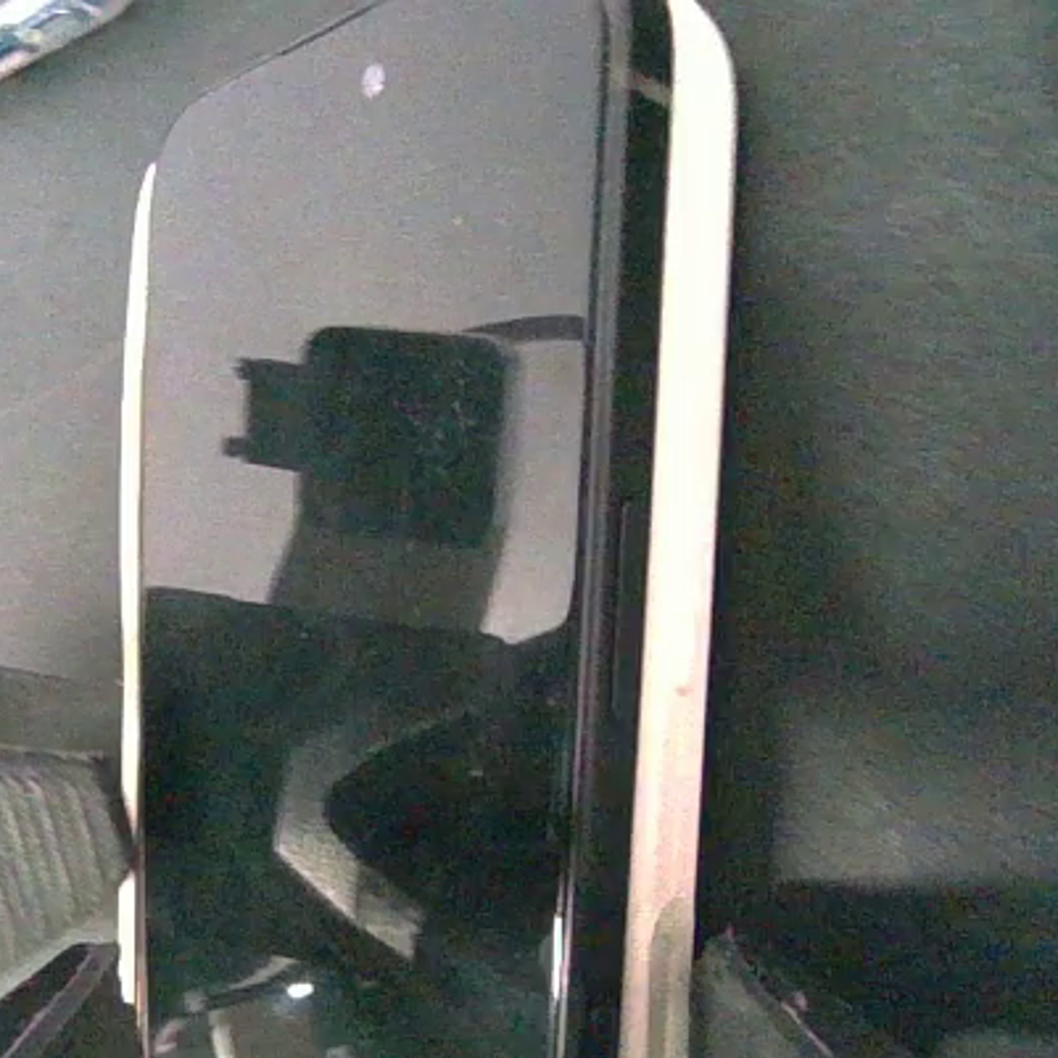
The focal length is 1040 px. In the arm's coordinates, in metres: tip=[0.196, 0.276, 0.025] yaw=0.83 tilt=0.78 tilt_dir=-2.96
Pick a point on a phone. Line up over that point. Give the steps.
Phone: pixel (346, 397)
Where the gripper would land: (431, 989)
Gap right in the picture ≈ -0.011 m
Gap up in the picture ≈ 0.056 m
Picture right, in the arm's axes = (cos(yaw), sin(yaw)) = (cos(0.83), sin(0.83)) = (0.675, 0.738)
Picture up, in the arm's axes = (-sin(yaw), cos(yaw)) = (-0.738, 0.675)
Move = gap right × picture right + gap up × picture up = -0.011 × (0.675, 0.738) + 0.056 × (-0.738, 0.675) = (-0.049, 0.030) m
New position = tip + move = (0.196, 0.276) + (-0.049, 0.030) = (0.147, 0.306) m
Length of the move = √((-0.049)² + 0.030²) = 0.057 m
Lined up before moving (within 0.02 m)? 0.057 ≥ 0.02, so no
